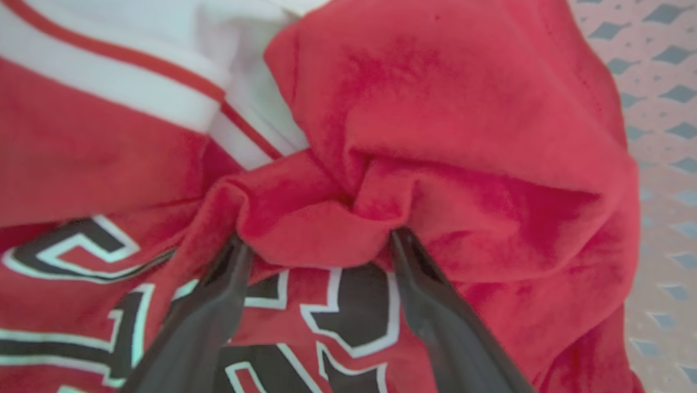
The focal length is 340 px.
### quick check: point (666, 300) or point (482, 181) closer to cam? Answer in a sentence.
The closer one is point (482, 181).

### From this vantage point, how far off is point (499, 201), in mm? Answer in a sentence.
It's 106 millimetres away.

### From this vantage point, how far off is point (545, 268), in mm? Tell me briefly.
104 millimetres, roughly.

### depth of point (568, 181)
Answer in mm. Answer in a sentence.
I'd say 97 millimetres.

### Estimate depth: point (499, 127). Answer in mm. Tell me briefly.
Maybe 95 millimetres.

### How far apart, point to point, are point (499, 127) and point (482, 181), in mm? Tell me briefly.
Best guess: 17 millimetres.

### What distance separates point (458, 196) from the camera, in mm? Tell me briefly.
Approximately 101 millimetres.

